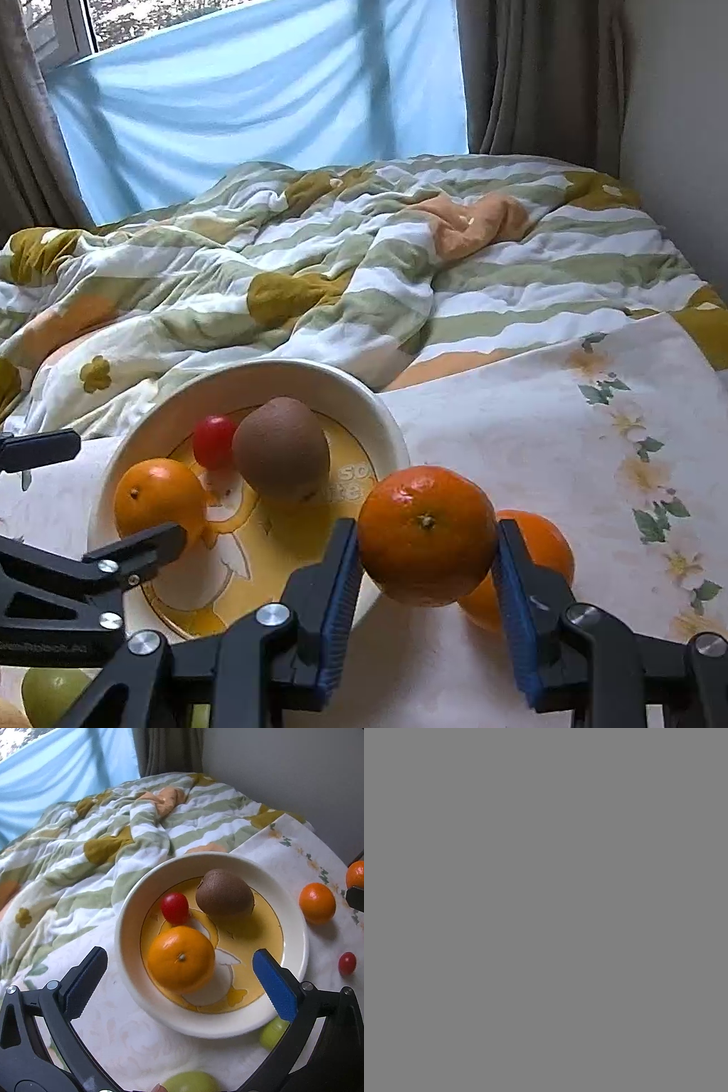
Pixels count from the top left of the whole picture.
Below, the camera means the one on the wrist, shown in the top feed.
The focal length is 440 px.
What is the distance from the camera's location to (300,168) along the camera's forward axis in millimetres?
1332

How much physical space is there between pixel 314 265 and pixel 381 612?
67.4cm

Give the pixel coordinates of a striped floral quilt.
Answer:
(352, 271)

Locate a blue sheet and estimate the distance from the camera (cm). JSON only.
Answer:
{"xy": [260, 99], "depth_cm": 117.3}

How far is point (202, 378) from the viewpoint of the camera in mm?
287

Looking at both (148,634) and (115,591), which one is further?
(115,591)

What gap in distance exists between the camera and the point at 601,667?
4.9 cm

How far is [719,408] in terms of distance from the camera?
21.8cm

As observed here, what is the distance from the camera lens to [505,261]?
0.711 meters

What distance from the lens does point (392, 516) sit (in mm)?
101

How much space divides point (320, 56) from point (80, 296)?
37.68 inches

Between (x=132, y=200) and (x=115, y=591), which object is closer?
(x=115, y=591)

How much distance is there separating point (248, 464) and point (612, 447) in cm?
21.3

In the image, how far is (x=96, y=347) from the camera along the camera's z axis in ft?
2.198

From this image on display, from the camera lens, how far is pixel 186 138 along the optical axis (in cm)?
122.9

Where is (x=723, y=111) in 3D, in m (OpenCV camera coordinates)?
(0.675, -0.552, 0.540)

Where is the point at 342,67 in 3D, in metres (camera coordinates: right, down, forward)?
(-0.101, -0.916, 1.119)

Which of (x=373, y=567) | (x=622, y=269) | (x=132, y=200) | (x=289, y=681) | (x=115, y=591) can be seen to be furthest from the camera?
(x=132, y=200)

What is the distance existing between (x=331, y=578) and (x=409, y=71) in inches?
56.29
